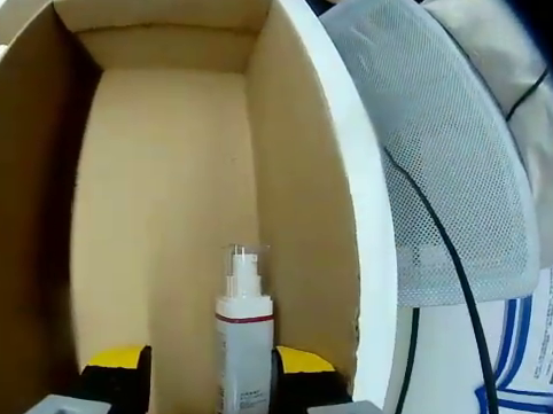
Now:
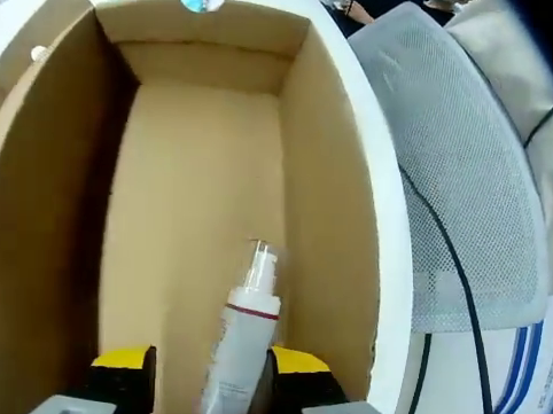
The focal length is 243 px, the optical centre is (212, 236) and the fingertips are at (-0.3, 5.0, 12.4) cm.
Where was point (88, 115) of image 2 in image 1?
[50, 107]
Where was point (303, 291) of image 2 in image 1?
[279, 277]
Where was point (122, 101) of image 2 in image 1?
[84, 90]
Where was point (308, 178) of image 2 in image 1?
[277, 155]
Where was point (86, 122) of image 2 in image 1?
[48, 114]
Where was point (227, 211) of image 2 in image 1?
[197, 197]
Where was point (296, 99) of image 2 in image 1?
[263, 75]
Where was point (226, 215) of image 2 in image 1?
[196, 201]
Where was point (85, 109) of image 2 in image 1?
[46, 101]
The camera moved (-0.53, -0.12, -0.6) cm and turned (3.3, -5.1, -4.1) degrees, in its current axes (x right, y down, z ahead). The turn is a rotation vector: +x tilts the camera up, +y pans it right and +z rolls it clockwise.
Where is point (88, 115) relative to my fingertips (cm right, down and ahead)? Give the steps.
In image 1: (50, 107)
Lens distortion: too large to triangulate
Depth by eye ≈ 13.6 cm
Right of the camera ≈ -8.5 cm
Down from the camera ≈ -8.4 cm
From the fingertips = (right, down, depth) - fingertips = (-8.5, -8.4, 13.6) - (-0.3, 5.0, 12.4) = (-8.2, -13.4, 1.2) cm
Between the fingers? no
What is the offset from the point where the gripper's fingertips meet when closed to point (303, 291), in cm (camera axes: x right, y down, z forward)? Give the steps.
In image 1: (279, 277)
Lens distortion: small
Corrected for the turn = (279, 277) rotated by (-3.3, 5.1, 4.1) degrees = (300, 299)
Shift in y = 299 - 291 = 8 px, too small to triangulate
Depth by eye ≈ 13.0 cm
Right of the camera ≈ 5.2 cm
Down from the camera ≈ 3.2 cm
From the fingertips = (right, down, depth) - fingertips = (5.2, 3.2, 13.0) - (-0.3, 5.0, 12.4) = (5.5, -1.8, 0.6) cm
Between the fingers? no
